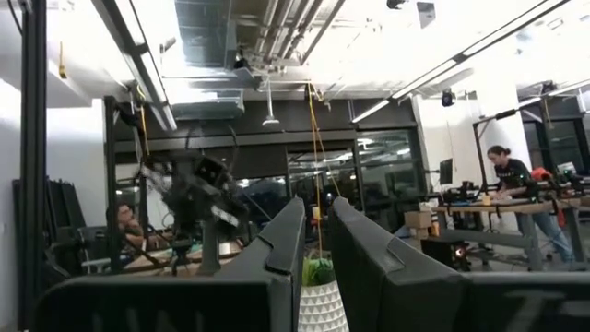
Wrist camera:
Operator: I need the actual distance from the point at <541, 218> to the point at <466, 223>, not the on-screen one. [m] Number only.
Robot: 0.79
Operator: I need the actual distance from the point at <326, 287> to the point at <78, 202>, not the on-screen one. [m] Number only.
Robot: 3.83
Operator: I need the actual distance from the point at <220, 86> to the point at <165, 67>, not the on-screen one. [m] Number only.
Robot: 0.70
